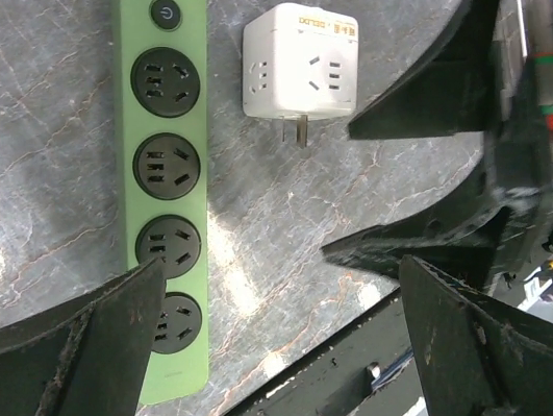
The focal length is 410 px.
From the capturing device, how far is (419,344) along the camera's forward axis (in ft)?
0.41

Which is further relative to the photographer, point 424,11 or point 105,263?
point 424,11

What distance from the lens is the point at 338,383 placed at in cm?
34.1

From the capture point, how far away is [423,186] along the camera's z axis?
367 mm

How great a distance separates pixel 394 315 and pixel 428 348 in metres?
0.26

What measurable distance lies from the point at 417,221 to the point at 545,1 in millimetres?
92

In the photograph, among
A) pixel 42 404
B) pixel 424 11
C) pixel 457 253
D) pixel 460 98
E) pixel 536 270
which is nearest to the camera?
pixel 42 404

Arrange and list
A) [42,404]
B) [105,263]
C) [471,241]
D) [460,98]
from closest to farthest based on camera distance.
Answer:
[42,404] < [471,241] < [460,98] < [105,263]

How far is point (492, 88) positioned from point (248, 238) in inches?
6.86

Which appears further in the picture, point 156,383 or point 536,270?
point 536,270

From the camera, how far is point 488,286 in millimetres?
160

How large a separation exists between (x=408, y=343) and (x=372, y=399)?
62mm

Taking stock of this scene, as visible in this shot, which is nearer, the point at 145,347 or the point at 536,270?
the point at 145,347

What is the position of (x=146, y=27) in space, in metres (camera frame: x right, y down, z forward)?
(-0.067, -0.093, 0.213)

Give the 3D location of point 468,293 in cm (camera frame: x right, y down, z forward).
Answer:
(5.0, 2.2, 10.4)

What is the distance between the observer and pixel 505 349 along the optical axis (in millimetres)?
76

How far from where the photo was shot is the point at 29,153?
219 mm

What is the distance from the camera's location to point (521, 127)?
0.428ft

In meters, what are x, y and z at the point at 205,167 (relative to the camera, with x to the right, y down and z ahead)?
(-0.041, -0.023, 0.237)

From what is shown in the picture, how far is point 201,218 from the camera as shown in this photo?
0.24 metres

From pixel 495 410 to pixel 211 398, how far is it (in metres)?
0.24

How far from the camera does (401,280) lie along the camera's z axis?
145 millimetres

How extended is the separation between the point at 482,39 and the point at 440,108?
4.6 cm
